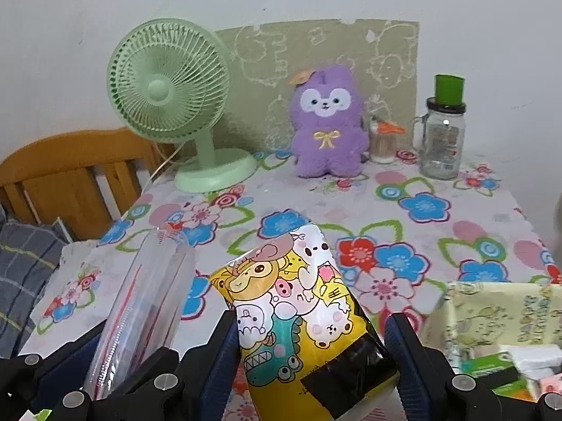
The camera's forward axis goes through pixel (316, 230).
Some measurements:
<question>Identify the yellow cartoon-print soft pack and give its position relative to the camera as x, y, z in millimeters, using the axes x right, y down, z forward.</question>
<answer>(-6, 21, 114)</answer>
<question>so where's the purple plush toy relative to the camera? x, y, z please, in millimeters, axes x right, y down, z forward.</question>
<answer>(23, -200, 546)</answer>
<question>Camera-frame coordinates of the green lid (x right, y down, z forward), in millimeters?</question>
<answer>(224, -245, 467)</answer>
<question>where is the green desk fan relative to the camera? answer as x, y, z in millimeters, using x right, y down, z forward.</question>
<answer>(-217, -219, 419)</answer>
